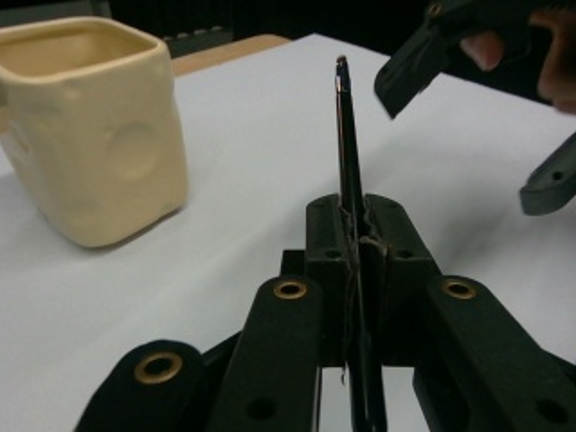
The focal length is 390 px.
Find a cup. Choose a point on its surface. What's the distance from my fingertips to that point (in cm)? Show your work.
Where the fingertips would meet: at (348, 242), depth ≈ 11.4 cm
Cup: at (72, 80), depth ≈ 17.6 cm
Forward = object depth - fingertip depth = 17.6 - 11.4 = 6.2 cm
Right of the fingertips ≈ -12.0 cm
Down from the fingertips ≈ -7.0 cm
Distance = √(forward² + right² + down²) = √(6.2² + (-12.0)² + (-7.0)²) = 15.2 cm
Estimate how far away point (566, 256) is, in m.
0.275
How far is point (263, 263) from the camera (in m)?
0.247
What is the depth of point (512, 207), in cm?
31.3
